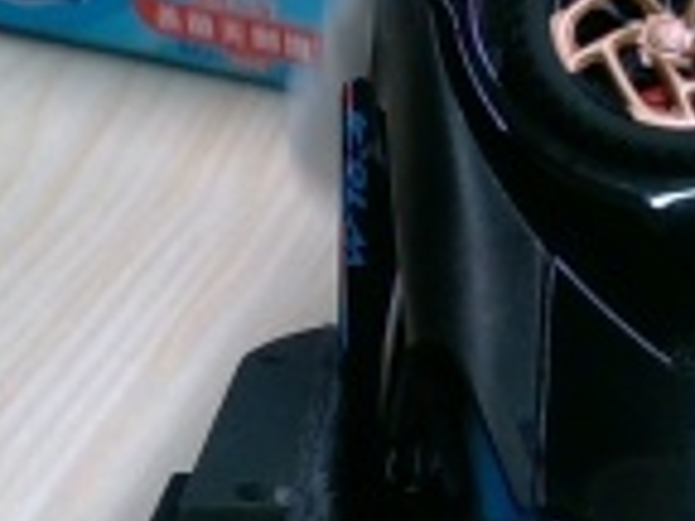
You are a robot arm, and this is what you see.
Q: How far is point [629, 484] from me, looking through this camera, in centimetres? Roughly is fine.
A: Around 7 centimetres.
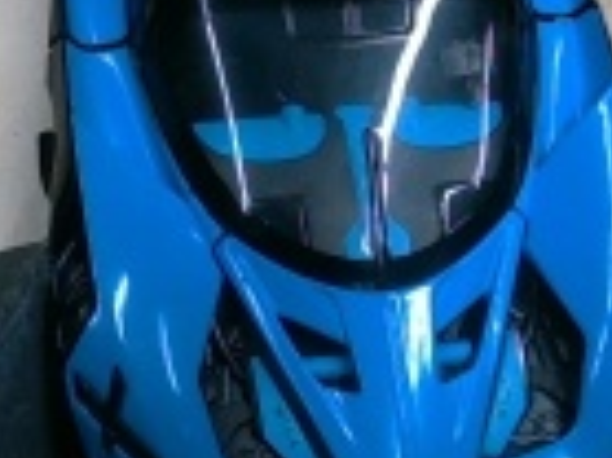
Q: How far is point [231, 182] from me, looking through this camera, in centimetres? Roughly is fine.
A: Around 9 centimetres.
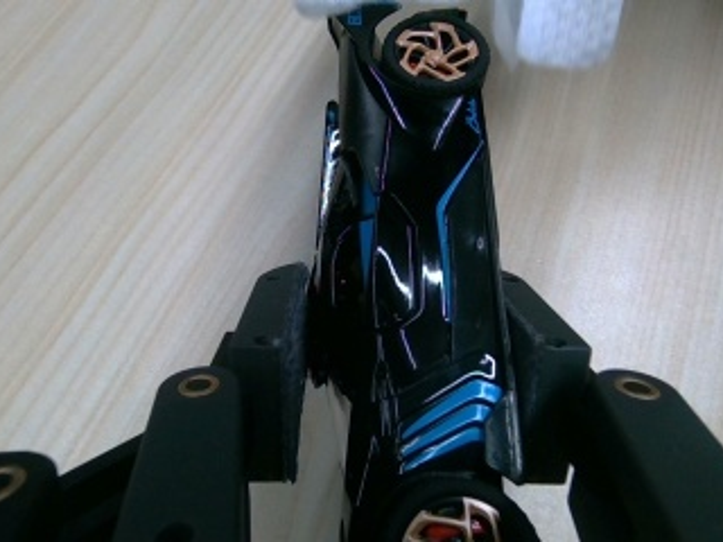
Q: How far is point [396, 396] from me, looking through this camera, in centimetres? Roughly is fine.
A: Around 7 centimetres.
